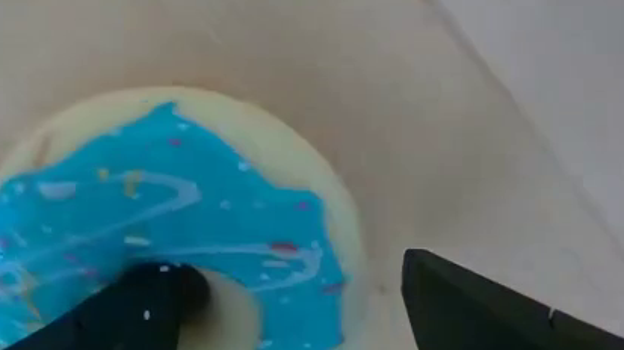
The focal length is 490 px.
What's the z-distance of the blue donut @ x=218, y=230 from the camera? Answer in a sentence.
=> The range from the camera to the blue donut @ x=218, y=230 is 0.088 m.
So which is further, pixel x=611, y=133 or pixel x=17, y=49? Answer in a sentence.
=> Between pixel x=611, y=133 and pixel x=17, y=49, the one lying at greater depth is pixel x=611, y=133.
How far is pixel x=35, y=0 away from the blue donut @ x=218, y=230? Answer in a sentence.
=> Measured point to point, pixel x=35, y=0 and the blue donut @ x=218, y=230 are 0.061 m apart.
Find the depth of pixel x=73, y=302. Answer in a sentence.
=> The z-distance from the camera to pixel x=73, y=302 is 0.087 m.
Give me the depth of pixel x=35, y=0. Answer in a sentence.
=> From where the picture was taken, pixel x=35, y=0 is about 0.095 m away.
